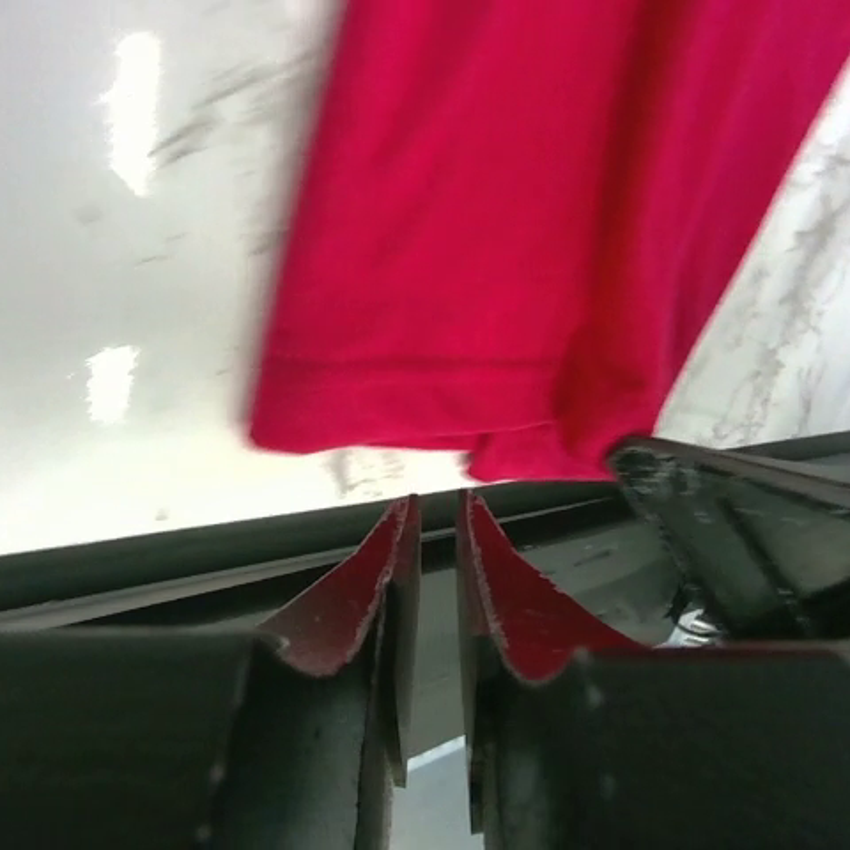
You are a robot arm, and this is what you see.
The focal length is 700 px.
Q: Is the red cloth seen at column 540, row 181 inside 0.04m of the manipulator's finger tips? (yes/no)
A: No
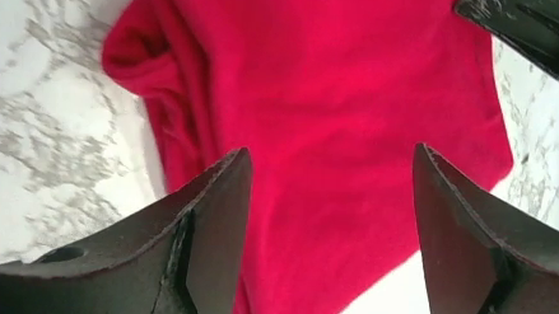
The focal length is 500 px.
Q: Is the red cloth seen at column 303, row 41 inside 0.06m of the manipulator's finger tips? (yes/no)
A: No
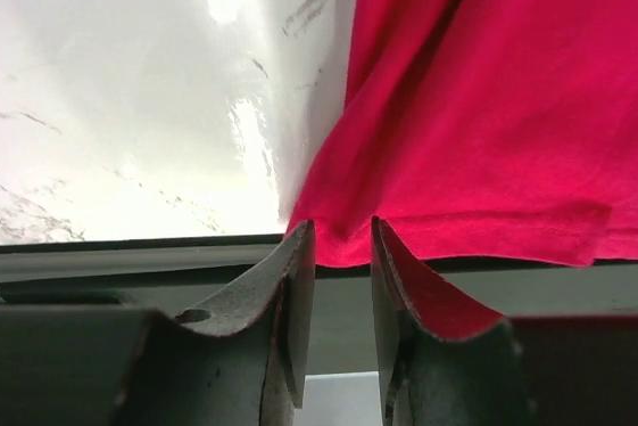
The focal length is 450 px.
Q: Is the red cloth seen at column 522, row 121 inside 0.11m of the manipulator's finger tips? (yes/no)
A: Yes
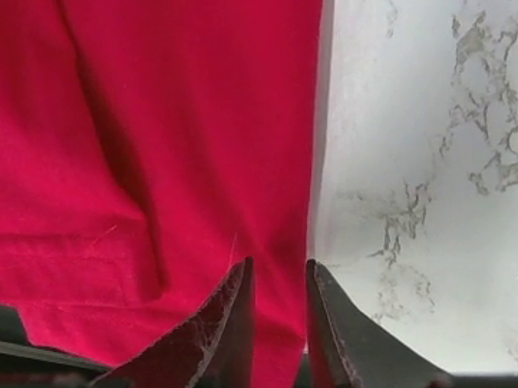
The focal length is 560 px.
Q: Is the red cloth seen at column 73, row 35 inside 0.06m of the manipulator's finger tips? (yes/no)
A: No
